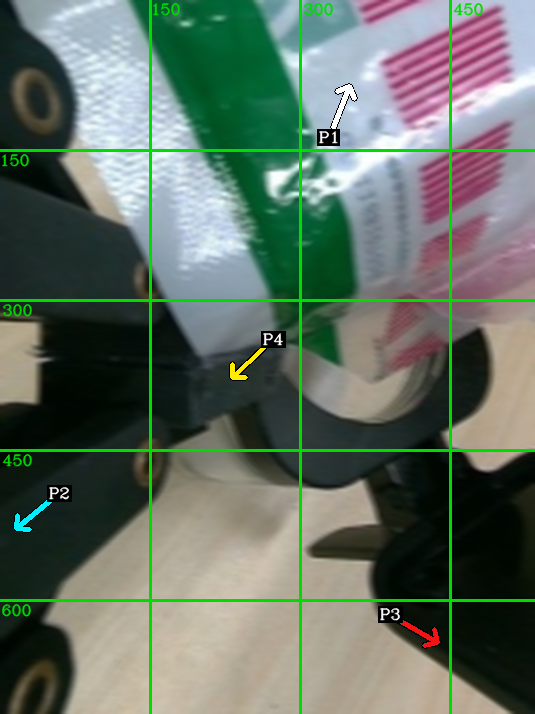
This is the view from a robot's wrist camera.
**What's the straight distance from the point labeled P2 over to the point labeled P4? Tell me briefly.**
Estimated: 4cm.

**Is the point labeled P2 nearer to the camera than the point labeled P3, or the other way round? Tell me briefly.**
The point labeled P2, I think.

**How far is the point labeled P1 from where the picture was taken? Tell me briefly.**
Estimated at 7cm.

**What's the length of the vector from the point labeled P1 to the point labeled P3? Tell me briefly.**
That's roughly 8cm.

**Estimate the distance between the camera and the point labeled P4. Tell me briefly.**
Roughly 9cm.

